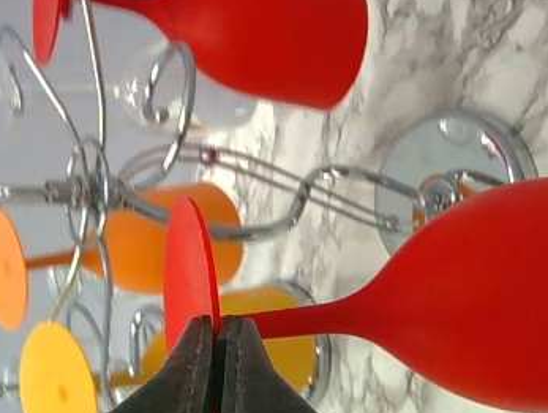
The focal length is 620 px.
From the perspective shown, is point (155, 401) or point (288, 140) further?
point (288, 140)

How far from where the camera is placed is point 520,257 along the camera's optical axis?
175 mm

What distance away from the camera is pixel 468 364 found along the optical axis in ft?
0.57

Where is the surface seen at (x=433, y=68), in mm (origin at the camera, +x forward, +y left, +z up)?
(538, -135, 116)

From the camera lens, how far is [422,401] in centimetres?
54.4

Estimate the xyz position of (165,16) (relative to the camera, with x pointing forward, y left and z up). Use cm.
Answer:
(32.8, 5.7, 9.8)

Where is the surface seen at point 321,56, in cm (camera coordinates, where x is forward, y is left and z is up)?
(34.5, -2.6, 8.1)

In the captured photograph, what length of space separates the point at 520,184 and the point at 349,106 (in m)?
0.42

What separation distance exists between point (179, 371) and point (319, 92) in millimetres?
275

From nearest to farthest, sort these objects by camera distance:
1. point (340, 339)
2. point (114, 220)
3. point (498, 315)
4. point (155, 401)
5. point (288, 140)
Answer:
point (155, 401)
point (498, 315)
point (114, 220)
point (340, 339)
point (288, 140)

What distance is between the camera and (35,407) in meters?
0.32

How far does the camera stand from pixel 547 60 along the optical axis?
0.46 meters

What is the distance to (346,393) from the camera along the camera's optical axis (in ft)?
2.02

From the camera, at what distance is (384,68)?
1.903ft

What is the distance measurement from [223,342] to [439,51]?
18.33 inches

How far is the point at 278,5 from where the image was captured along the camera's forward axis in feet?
1.09

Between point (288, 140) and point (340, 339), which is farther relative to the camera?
point (288, 140)

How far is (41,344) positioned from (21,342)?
532 millimetres

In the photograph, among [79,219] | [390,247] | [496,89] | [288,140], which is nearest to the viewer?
[79,219]

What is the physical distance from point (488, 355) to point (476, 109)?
0.37 m

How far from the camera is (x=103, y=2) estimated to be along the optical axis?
12.09 inches

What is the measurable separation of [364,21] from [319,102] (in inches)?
1.97

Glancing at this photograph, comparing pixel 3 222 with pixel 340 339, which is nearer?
pixel 3 222
